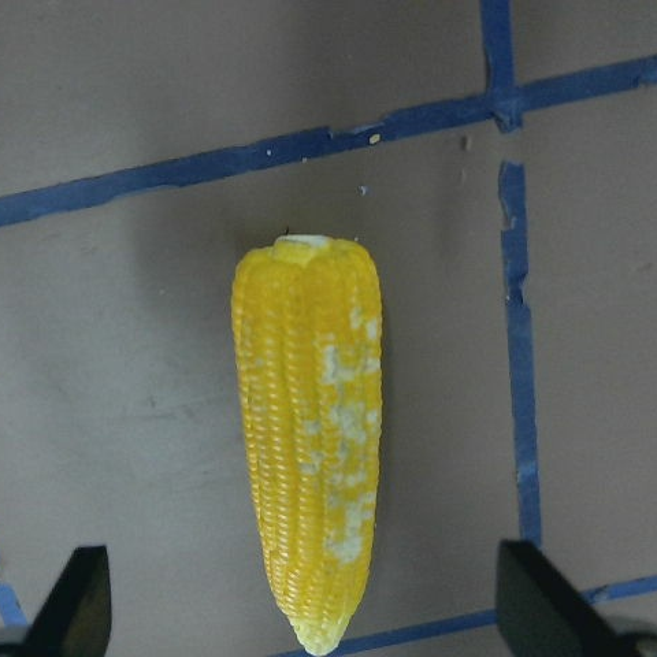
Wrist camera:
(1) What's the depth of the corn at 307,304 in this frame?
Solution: 0.198m
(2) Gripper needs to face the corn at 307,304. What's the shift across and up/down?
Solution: 0.005m to the right / 0.061m up
